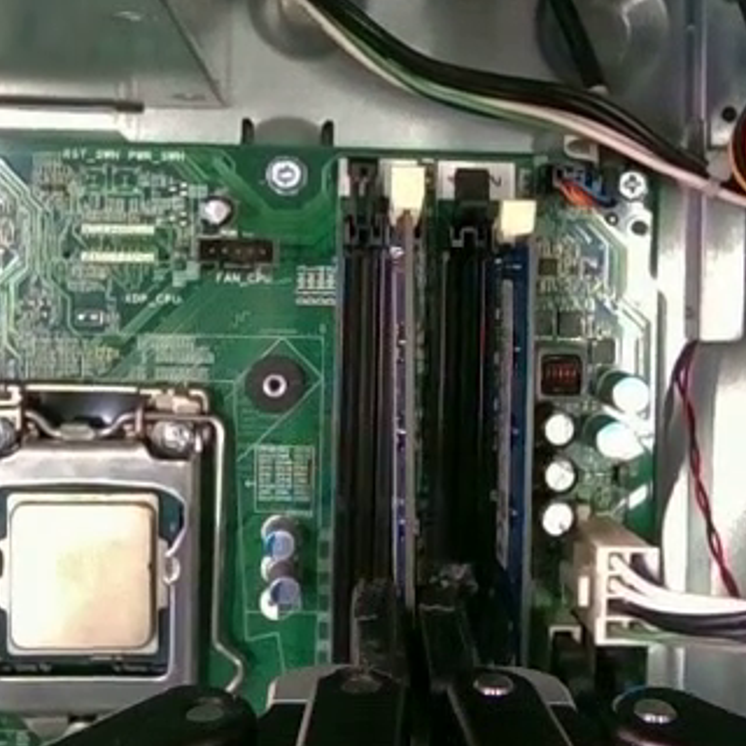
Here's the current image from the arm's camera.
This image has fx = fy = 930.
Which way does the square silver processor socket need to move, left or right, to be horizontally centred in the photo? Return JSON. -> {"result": "right"}
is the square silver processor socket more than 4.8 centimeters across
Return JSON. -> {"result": false}
